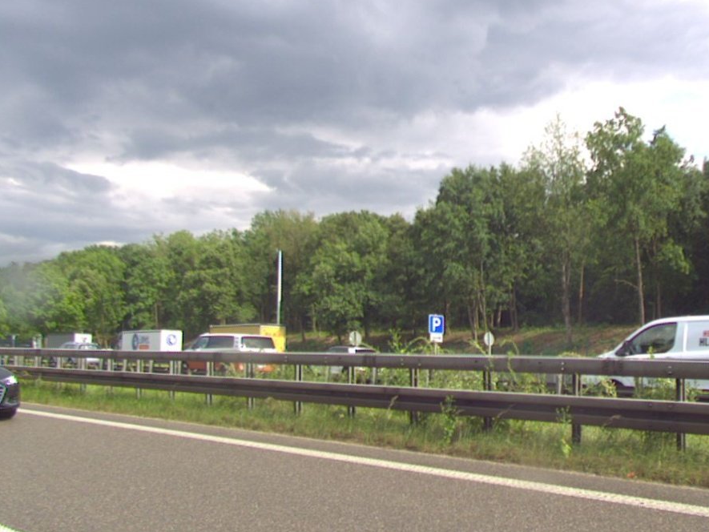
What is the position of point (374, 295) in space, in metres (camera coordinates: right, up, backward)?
(2.05, -2.69, -74.75)

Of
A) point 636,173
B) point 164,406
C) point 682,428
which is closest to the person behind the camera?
point 682,428

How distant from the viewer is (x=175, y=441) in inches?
443

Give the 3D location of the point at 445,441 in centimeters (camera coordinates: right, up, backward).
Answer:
(117, -216, -1000)

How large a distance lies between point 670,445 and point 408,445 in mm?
3144

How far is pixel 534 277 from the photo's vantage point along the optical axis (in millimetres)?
70001

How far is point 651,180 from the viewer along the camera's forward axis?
46.9 meters

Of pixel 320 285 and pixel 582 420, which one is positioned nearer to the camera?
pixel 582 420

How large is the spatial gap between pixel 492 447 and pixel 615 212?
1564 inches

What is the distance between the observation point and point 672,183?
184 feet

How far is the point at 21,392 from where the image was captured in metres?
20.0

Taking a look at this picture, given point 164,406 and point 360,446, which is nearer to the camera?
point 360,446

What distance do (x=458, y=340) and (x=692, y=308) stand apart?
22.4 meters

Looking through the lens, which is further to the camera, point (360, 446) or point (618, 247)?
point (618, 247)

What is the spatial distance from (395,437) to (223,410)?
14.3 feet

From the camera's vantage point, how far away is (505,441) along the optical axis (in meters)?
8.90

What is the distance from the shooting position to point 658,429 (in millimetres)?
7676

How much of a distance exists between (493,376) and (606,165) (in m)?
41.9

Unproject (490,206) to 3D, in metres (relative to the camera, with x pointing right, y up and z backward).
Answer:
(12.21, 5.20, -70.68)

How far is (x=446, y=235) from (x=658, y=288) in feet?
68.5

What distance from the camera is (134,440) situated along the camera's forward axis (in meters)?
11.7

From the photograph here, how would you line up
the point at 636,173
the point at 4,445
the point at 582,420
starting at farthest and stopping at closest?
the point at 636,173
the point at 4,445
the point at 582,420

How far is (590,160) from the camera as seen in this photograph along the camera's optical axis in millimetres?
46491
